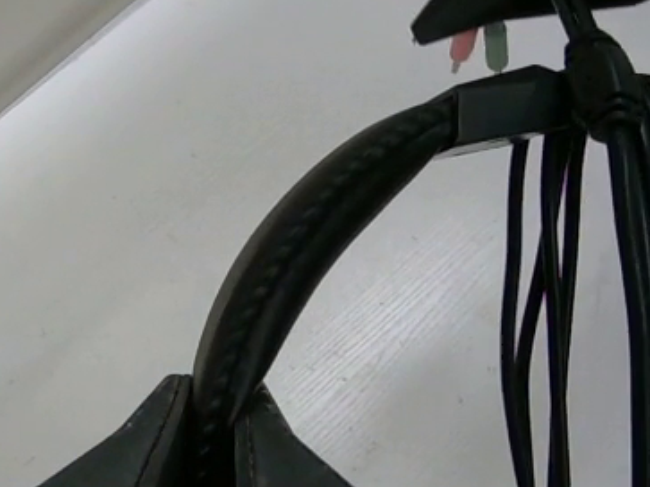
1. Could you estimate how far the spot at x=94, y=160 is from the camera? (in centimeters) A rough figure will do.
60
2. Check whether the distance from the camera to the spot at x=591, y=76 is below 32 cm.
Yes
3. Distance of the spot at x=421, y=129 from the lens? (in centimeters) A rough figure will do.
12
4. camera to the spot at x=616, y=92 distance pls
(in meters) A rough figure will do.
0.13
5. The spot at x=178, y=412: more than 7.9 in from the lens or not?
No
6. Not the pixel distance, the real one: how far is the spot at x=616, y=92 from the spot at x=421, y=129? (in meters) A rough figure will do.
0.04
